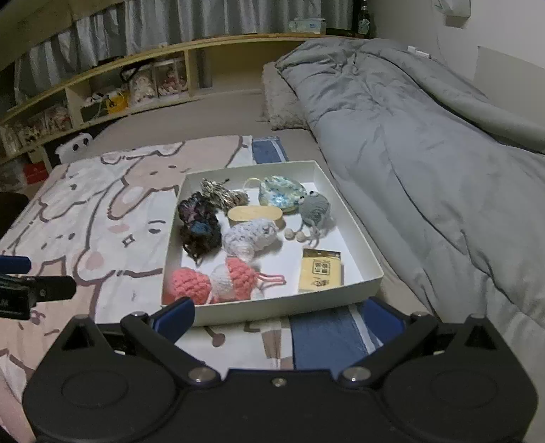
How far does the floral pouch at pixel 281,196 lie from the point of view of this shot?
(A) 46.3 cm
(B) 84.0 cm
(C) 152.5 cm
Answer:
A
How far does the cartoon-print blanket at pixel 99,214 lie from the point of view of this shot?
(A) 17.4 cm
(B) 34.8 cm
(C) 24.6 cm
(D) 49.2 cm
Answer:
D
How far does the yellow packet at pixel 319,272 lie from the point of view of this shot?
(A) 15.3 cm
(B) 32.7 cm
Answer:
B
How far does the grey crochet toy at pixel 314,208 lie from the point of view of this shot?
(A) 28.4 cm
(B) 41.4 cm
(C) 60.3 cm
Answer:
B
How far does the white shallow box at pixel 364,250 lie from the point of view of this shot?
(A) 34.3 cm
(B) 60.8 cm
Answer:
A
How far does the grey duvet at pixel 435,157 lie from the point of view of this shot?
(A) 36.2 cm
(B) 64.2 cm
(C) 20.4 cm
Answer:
A
